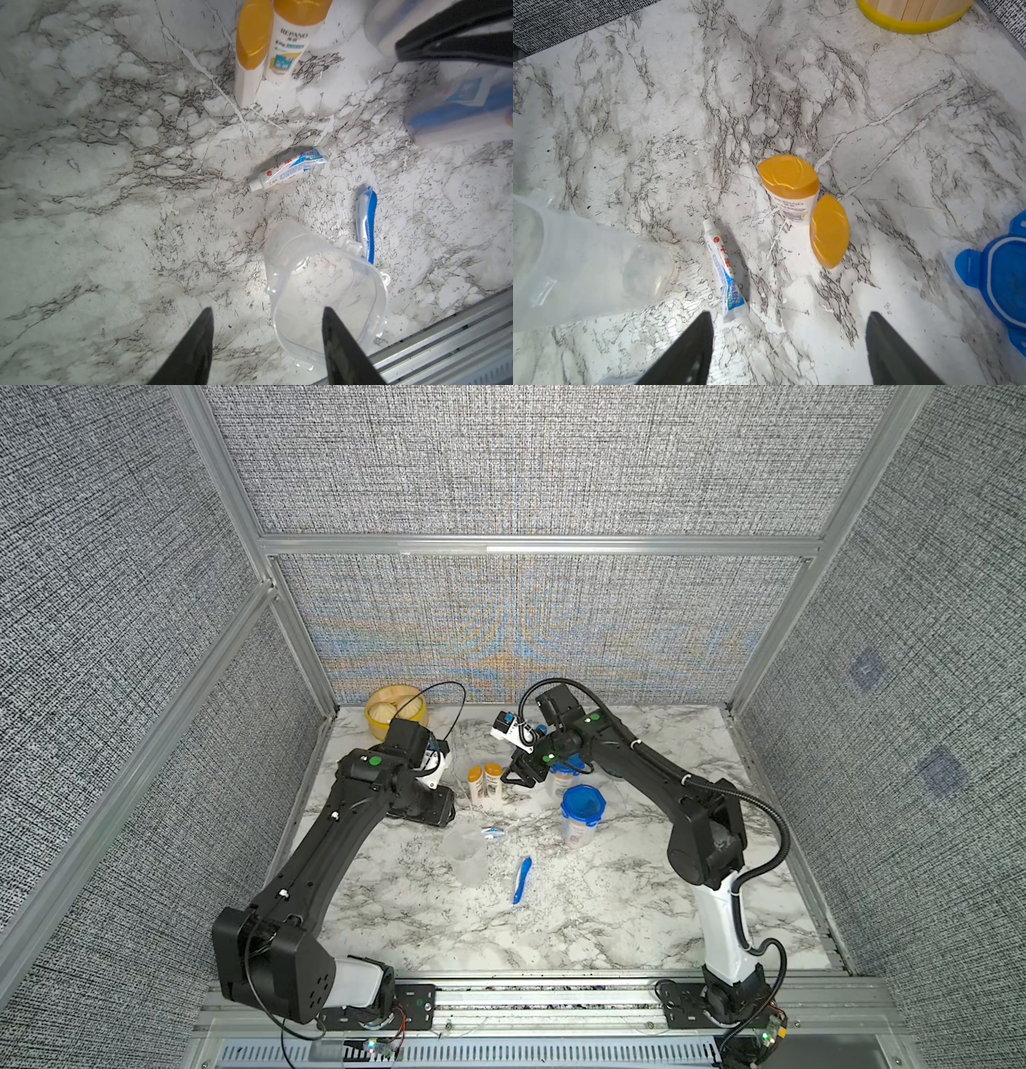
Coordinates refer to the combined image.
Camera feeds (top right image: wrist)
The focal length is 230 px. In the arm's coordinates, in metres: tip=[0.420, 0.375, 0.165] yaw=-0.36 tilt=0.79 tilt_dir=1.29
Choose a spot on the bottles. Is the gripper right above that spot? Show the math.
Bottles: pixel (791, 184)
Spot straight below the gripper: (803, 299)
Error right in the picture: about -0.003 m
Error up in the picture: about 0.071 m
Picture right, in the arm's axes = (cos(yaw), sin(yaw)) = (cos(-0.36), sin(-0.36)) = (0.936, -0.352)
Picture up, in the arm's axes = (-sin(yaw), cos(yaw)) = (0.352, 0.936)
Move = error right * picture right + error up * picture up = -0.003 * (0.936, -0.352) + 0.071 * (0.352, 0.936) = (0.022, 0.068) m
Goal = tip + move = (0.420, 0.375) + (0.022, 0.068) = (0.442, 0.443) m
Length of the move = sqrt(0.022^2 + 0.068^2) = 0.071 m
Lined up (within 0.02 m)? 0.071 >= 0.02, so no
